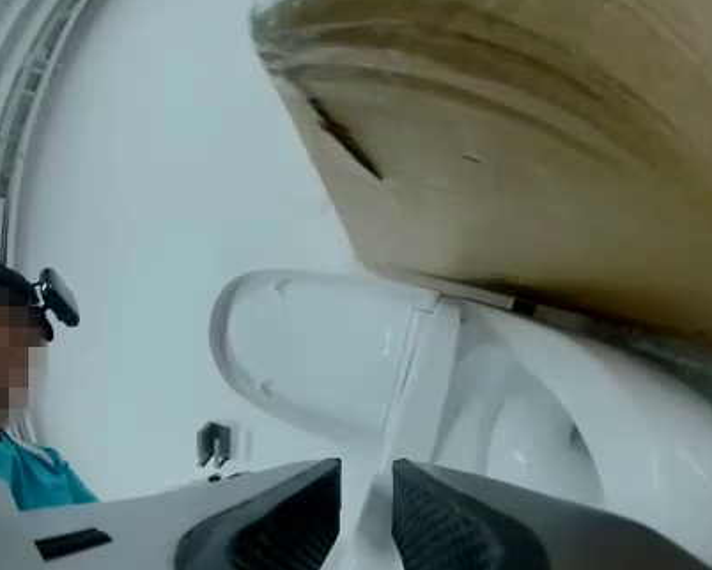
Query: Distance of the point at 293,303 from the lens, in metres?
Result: 0.629 metres.
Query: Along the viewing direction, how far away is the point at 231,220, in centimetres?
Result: 86.8 centimetres.
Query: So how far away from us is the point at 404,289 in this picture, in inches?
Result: 22.4 inches.
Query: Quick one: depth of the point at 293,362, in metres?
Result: 0.625 metres.
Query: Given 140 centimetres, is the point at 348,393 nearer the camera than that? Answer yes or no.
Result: Yes.
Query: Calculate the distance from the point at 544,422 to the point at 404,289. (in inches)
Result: 15.2 inches.
